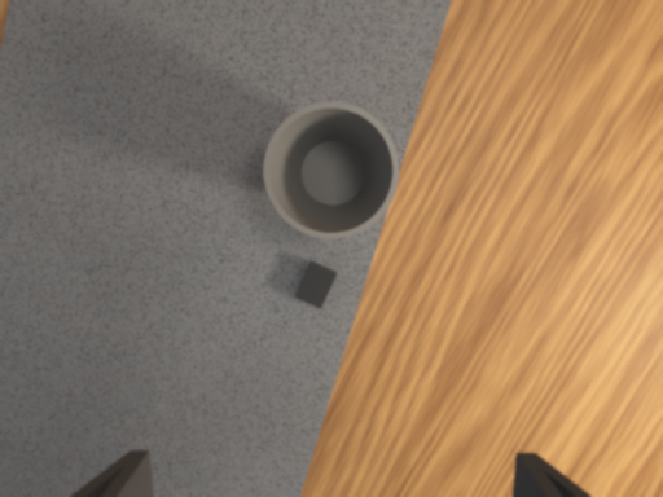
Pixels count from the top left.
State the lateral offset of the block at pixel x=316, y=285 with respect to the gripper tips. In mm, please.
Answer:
Close to 11 millimetres to the left.
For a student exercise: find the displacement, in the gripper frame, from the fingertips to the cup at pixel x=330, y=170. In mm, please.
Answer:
Go 2 millimetres to the left, 61 millimetres up and 216 millimetres forward.
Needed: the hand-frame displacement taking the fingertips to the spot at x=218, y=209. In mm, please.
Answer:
77 millimetres to the left, 35 millimetres up and 219 millimetres forward to reach the spot at x=218, y=209.
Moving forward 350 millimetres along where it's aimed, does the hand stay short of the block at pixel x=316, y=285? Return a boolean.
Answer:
false
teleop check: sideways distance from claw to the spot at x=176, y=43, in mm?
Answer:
About 100 millimetres to the left, I think.
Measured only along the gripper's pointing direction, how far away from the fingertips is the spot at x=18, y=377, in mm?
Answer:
214 millimetres or so.
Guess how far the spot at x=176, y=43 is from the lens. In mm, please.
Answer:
303 millimetres or so.
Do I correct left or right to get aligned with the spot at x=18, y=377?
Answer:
For the spot at x=18, y=377, it's left.
